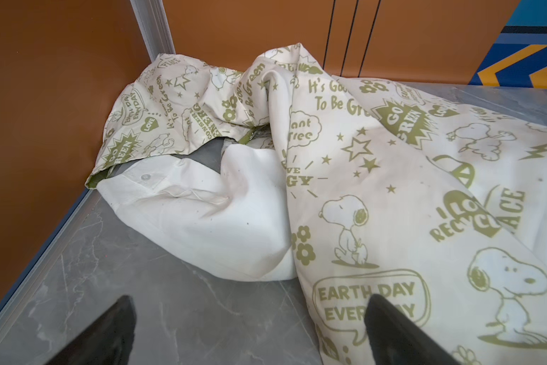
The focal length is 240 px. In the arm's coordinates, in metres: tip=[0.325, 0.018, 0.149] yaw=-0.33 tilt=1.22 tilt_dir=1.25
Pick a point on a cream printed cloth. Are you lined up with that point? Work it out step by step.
Cream printed cloth: at (420, 181)
Where the gripper would land if lowered straight down: (257, 362)
Offset right in the picture ≈ 0.126 m
Offset up in the picture ≈ 0.089 m
Picture right, in the arm's axes = (cos(yaw), sin(yaw)) = (cos(-0.33), sin(-0.33)) = (0.946, -0.324)
Picture up, in the arm's axes = (-sin(yaw), cos(yaw)) = (0.324, 0.946)
Move = offset right × picture right + offset up × picture up = 0.126 × (0.946, -0.324) + 0.089 × (0.324, 0.946) = (0.148, 0.043) m
Goal = tip + move = (0.325, 0.018) + (0.148, 0.043) = (0.473, 0.061) m
Distance to move = √(0.148² + 0.043²) = 0.154 m
Lined up (within 0.02 m)? 0.154 ≥ 0.02, so no
